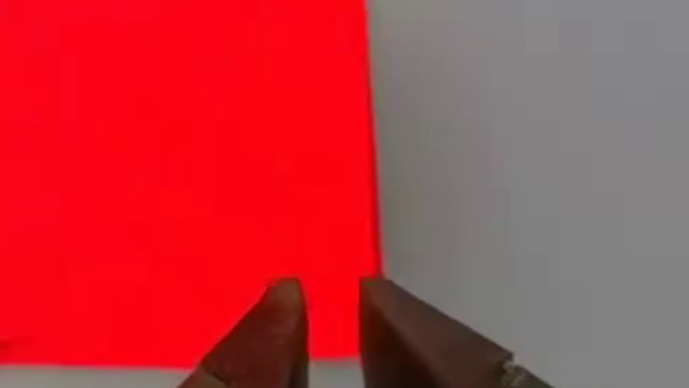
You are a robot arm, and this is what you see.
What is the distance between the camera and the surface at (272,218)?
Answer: Maybe 182 millimetres.
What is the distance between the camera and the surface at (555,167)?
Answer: Maybe 194 millimetres.
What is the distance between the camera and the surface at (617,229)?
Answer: Maybe 194 millimetres.
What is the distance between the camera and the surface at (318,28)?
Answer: Maybe 190 millimetres.
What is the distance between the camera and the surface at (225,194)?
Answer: Maybe 181 millimetres.
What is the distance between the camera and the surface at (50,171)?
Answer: Maybe 175 millimetres.
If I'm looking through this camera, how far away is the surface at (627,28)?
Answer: Close to 202 millimetres.
